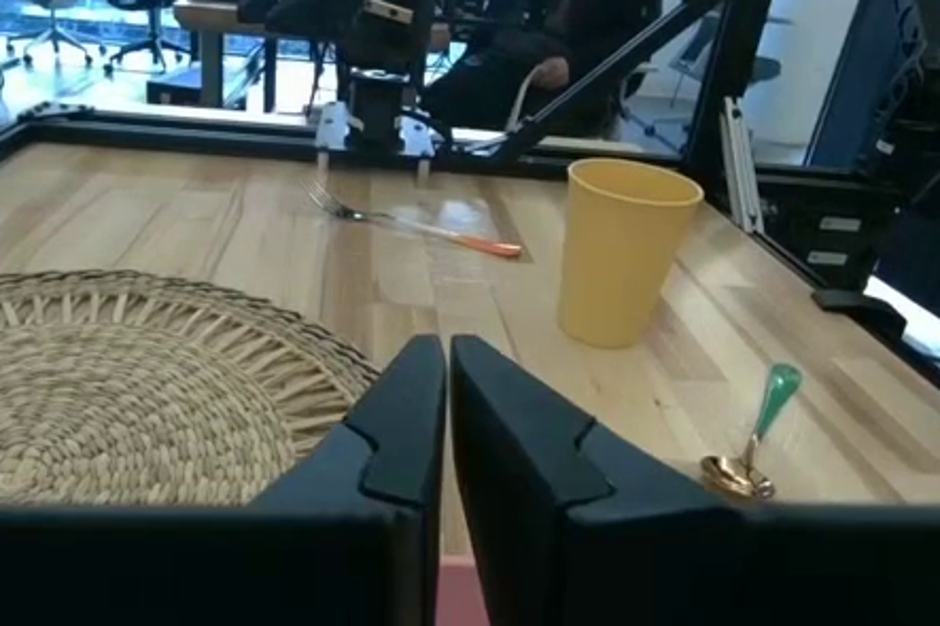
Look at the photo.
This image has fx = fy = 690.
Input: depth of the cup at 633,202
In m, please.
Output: I'd say 0.390 m.
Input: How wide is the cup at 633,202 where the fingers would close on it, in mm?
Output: It's about 66 mm across.
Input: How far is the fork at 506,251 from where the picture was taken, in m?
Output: Estimated at 0.571 m.
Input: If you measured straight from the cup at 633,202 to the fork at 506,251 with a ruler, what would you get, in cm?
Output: It comes to 18.8 cm.
